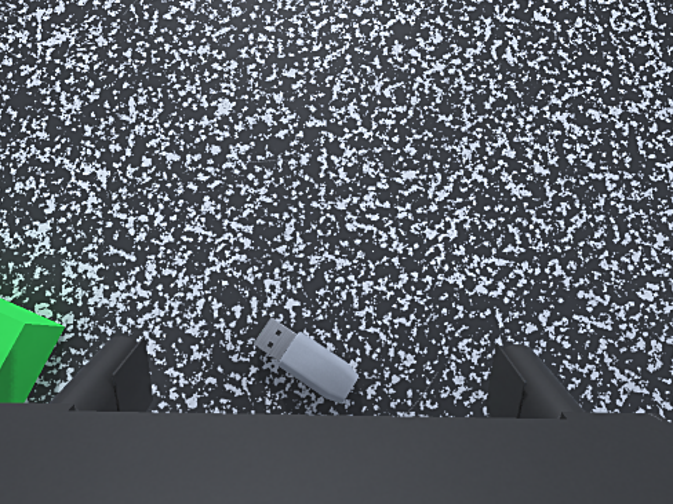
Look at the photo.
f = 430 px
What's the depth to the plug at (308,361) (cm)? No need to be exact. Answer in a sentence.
Its depth is about 16 cm.

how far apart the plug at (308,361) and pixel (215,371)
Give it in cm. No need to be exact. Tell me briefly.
About 4 cm.

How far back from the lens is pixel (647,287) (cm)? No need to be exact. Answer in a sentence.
It's roughly 17 cm from the lens.

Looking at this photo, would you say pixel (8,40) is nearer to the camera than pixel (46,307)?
No.

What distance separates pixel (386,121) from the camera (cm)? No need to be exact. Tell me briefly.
Somewhere near 19 cm.

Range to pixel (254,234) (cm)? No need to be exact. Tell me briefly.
Roughly 18 cm from the viewpoint.

